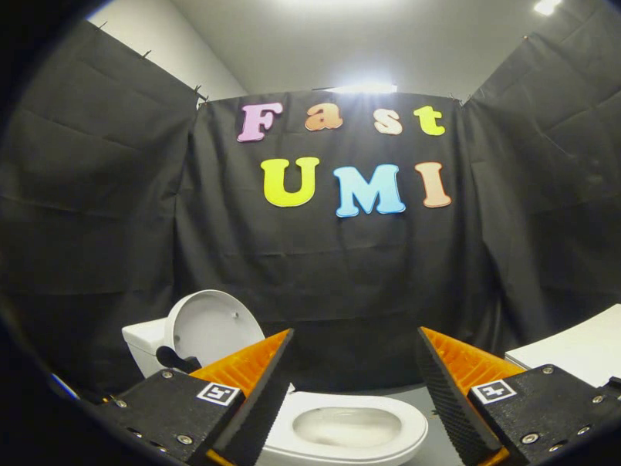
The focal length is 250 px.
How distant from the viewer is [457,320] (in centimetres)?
118.3

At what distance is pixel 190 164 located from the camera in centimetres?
139.9

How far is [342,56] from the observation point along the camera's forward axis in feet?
7.04

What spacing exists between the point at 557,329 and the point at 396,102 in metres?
1.87

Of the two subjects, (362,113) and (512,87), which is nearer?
(512,87)

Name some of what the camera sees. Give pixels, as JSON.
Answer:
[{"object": "white toilet", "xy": [340, 432]}, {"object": "white tank", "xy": [144, 343]}]

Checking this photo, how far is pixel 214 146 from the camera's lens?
144.9cm

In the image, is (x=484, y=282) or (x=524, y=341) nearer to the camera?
(x=524, y=341)

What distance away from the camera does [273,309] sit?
4.121 feet

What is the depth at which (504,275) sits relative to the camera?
0.90 meters

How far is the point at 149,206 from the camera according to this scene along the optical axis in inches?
44.80

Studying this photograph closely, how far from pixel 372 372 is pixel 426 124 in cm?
181.8

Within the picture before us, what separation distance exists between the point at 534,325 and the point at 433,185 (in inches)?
41.02

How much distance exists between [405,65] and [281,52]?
4.698 feet

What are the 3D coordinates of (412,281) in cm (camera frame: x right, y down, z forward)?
(53.3, 30.7, 124.9)

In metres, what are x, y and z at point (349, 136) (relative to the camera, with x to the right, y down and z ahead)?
(0.221, -0.696, 1.479)

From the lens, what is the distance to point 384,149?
142.6 centimetres
